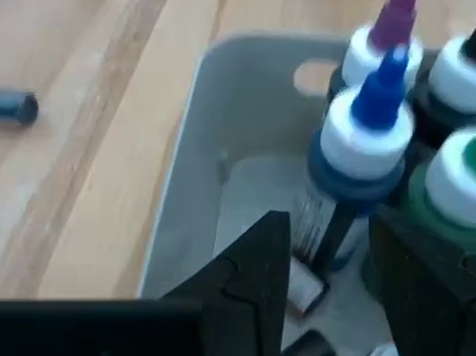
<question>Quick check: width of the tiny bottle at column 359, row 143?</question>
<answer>approximately 3.1 centimetres</answer>
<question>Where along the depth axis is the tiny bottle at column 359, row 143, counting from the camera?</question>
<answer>approximately 11.6 centimetres</answer>
